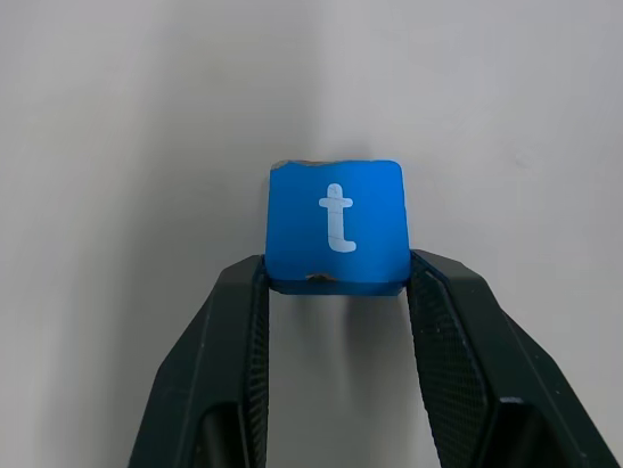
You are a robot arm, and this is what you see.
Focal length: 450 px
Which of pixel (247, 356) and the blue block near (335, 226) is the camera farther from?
the blue block near (335, 226)
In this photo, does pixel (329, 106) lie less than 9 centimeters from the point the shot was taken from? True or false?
false
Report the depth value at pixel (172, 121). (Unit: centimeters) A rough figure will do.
approx. 13 centimeters
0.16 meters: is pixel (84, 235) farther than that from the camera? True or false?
false
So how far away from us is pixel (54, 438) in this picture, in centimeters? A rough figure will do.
approx. 10 centimeters
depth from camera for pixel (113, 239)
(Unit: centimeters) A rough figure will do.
approx. 12 centimeters
